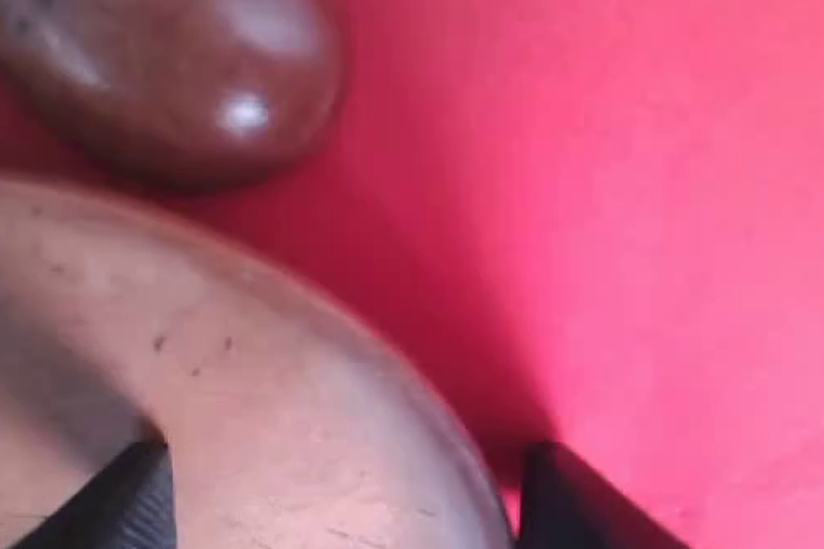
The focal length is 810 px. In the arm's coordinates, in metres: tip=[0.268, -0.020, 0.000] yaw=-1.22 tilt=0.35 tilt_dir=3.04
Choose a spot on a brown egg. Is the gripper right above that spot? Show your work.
Brown egg: pixel (173, 43)
Spot straight below the gripper: (354, 504)
Gap right in the picture ≈ -0.021 m
Gap up in the picture ≈ 0.067 m
Picture right, in the arm's axes = (cos(yaw), sin(yaw)) = (cos(-1.22), sin(-1.22)) = (0.344, -0.939)
Picture up, in the arm's axes = (-sin(yaw), cos(yaw)) = (0.939, 0.344)
Move = gap right * picture right + gap up * picture up = -0.021 * (0.344, -0.939) + 0.067 * (0.939, 0.344) = (0.056, 0.043) m
Target = tip + move = (0.268, -0.020) + (0.056, 0.043) = (0.324, 0.023) m
Length of the move = sqrt(0.056^2 + 0.043^2) = 0.071 m
Lined up (within 0.02 m)? 0.071 >= 0.02, so no
